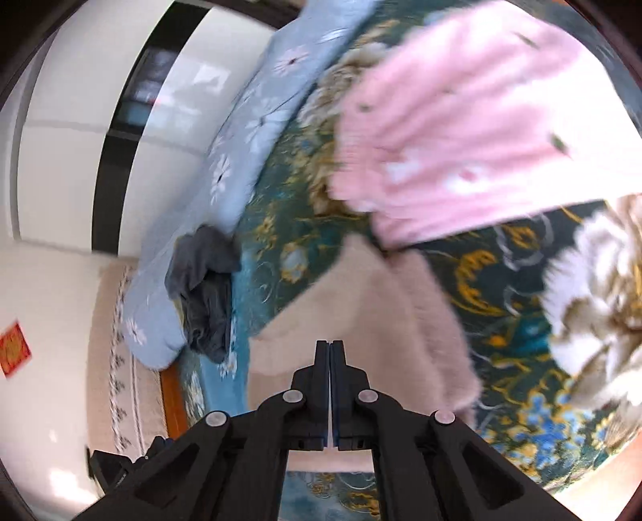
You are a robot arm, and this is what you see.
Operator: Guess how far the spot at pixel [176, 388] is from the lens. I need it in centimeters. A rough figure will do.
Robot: About 113 cm
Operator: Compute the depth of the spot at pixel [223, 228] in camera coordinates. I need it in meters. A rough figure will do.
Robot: About 0.65 m
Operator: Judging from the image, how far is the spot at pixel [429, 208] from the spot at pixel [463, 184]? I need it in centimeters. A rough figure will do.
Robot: About 4 cm
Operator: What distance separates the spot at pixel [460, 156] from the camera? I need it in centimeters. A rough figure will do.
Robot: About 15 cm
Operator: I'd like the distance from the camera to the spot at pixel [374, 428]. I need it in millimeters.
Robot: About 67 mm
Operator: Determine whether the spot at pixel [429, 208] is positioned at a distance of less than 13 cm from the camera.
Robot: No
